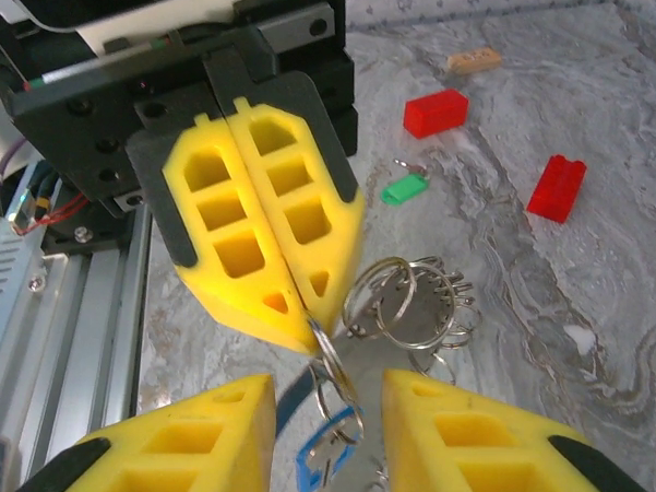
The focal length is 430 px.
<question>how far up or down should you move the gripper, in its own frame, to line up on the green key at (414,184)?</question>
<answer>5.6 cm down</answer>
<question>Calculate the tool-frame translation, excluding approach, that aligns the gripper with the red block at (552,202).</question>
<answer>18.7 cm right, 5.5 cm down</answer>
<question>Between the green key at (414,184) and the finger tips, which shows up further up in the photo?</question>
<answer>the green key at (414,184)</answer>
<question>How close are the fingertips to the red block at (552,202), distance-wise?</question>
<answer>32.1 cm</answer>
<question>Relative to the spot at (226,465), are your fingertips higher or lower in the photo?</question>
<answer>higher</answer>
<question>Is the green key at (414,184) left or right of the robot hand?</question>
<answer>right</answer>
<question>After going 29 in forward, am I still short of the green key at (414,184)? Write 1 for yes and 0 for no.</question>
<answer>0</answer>
